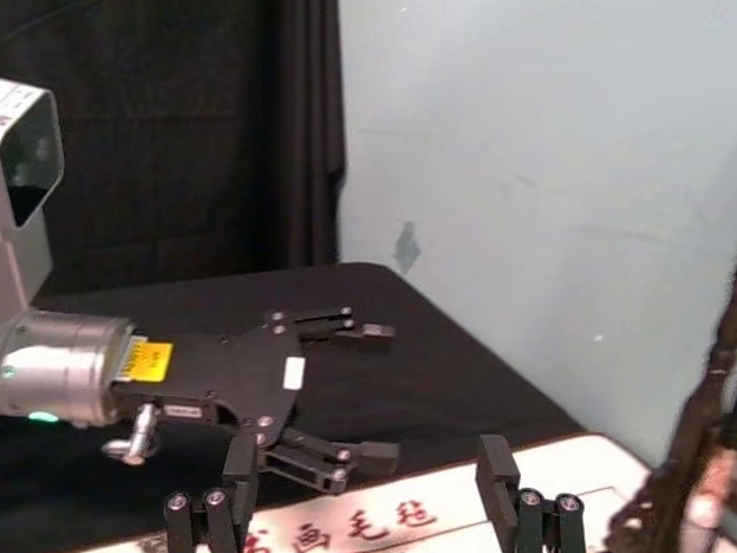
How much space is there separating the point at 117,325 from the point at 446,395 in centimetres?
31.9

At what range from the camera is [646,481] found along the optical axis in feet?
0.940

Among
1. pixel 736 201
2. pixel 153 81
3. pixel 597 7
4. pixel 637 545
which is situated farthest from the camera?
pixel 153 81

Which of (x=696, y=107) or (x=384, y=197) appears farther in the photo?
(x=384, y=197)

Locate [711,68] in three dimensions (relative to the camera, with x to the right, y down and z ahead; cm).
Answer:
(22.1, -13.4, 36.0)

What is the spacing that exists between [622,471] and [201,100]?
2.602 ft

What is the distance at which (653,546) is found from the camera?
298mm

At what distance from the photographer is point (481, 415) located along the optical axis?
487 mm

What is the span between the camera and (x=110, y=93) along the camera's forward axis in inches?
32.25

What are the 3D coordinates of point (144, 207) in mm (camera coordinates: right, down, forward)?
(-378, -117, 903)

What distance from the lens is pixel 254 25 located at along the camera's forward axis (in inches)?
34.86

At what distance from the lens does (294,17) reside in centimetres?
84.7

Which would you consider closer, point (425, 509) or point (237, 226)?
point (425, 509)

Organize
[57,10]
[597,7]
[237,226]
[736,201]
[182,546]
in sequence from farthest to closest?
1. [237,226]
2. [57,10]
3. [597,7]
4. [736,201]
5. [182,546]

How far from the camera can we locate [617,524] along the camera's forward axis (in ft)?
0.949

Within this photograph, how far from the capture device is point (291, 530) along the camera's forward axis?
1.183ft

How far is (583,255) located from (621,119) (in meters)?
0.114

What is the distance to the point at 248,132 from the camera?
0.942m

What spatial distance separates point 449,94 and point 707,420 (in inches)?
18.46

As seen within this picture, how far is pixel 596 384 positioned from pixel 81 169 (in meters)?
0.787

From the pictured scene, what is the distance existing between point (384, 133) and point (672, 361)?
0.520 m

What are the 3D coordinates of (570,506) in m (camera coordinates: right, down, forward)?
(0.049, 0.056, 0.134)
